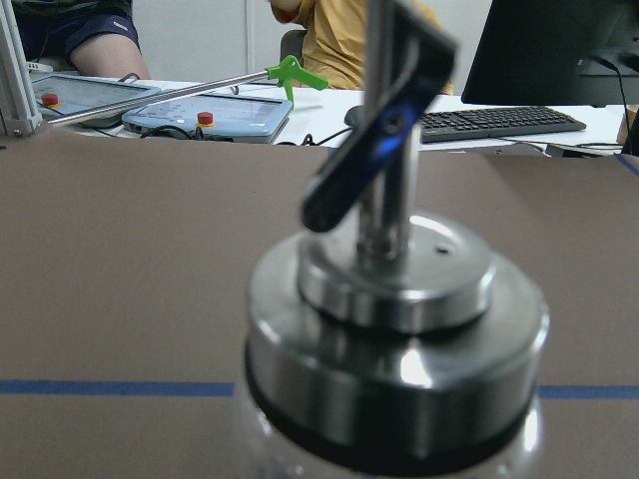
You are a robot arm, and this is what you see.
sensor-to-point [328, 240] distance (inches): 6.5
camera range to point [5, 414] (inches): 9.9
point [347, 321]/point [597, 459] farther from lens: point [597, 459]
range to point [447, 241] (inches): 6.6
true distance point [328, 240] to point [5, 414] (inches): 8.6
